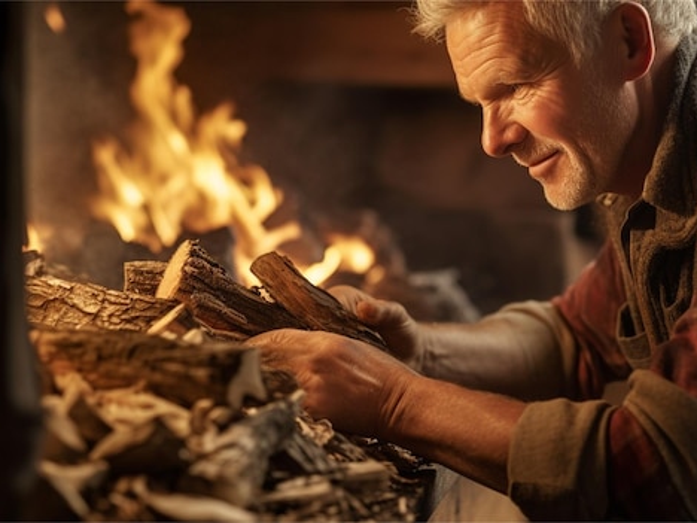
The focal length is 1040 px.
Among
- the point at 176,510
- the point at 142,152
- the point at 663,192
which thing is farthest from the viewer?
the point at 142,152

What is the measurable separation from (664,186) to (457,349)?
2.58 ft

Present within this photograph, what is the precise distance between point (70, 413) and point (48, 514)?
19 centimetres

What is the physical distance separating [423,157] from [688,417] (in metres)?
3.87

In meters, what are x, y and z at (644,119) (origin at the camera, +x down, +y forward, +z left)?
(-0.31, 2.28, -0.65)

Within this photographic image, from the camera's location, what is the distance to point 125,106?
438cm

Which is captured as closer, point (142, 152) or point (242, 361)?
point (242, 361)

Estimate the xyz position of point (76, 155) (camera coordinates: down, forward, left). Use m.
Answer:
(-0.43, 4.31, 1.11)

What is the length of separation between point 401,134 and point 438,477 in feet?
11.9

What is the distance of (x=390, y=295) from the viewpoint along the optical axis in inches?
167

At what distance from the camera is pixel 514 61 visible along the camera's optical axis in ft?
7.31

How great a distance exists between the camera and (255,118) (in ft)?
16.1

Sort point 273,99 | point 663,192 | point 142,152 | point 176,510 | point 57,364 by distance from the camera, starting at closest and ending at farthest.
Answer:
point 176,510 < point 57,364 < point 663,192 < point 142,152 < point 273,99

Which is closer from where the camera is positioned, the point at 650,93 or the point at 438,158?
the point at 650,93

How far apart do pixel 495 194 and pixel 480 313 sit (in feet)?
3.30

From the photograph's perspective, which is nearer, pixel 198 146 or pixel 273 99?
pixel 198 146

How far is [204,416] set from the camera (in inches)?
65.2

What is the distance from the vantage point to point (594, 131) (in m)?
2.27

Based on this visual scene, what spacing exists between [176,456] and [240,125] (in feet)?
10.5

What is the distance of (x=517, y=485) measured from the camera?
186 centimetres

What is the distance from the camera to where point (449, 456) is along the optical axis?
79.9 inches

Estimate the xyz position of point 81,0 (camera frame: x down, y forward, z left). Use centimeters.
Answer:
(-109, 442, 112)

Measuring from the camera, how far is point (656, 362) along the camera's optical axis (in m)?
1.91
